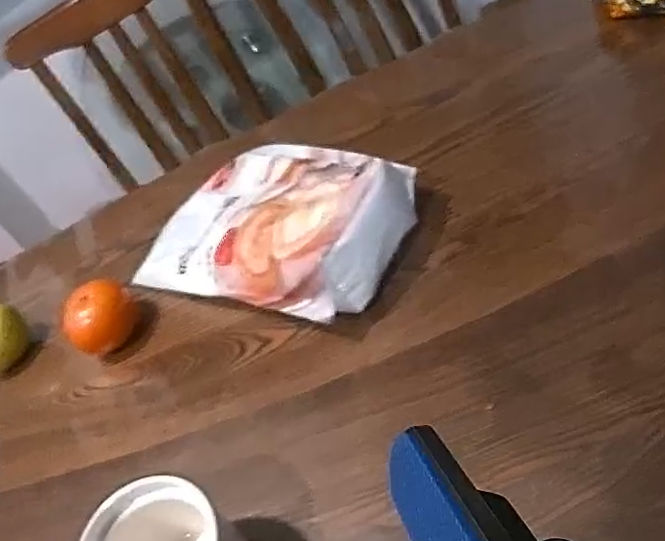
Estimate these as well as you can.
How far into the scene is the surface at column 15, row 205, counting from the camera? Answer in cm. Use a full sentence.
The distance from the camera to the surface at column 15, row 205 comes out to 139.8 centimetres.
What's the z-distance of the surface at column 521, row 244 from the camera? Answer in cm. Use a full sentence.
In this image, the depth of the surface at column 521, row 244 is roughly 36.6 centimetres.
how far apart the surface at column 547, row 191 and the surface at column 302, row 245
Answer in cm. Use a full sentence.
The actual distance between the surface at column 547, row 191 and the surface at column 302, row 245 is close to 17.3 centimetres.
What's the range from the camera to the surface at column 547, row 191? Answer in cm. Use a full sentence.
The camera depth at the surface at column 547, row 191 is 38.5 centimetres.
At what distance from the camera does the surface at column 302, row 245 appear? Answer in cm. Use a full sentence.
In camera coordinates, the surface at column 302, row 245 has a depth of 35.8 centimetres.
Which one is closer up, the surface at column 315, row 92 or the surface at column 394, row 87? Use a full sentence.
Between the surface at column 315, row 92 and the surface at column 394, row 87, the one that comes first in depth is the surface at column 394, row 87.
